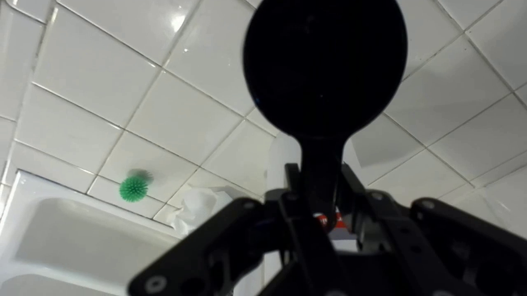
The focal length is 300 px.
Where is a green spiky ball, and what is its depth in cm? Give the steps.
Position in the image: (134, 189)
Opposite edges: (133, 176), (133, 202)
Apparent size = 202 − 176 = 26 px
Physical size ≈ 3.7 cm
Distance = focal length × physical size / apparent size = 300 × 3.7 / 26 = 42.7 cm
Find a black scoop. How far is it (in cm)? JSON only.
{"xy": [325, 70], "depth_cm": 15.4}
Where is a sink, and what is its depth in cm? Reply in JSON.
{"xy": [82, 230], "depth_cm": 67.0}
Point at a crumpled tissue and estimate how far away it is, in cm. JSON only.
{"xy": [199, 205], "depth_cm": 45.7}
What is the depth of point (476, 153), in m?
0.419
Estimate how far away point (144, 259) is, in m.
0.783
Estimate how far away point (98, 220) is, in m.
0.663
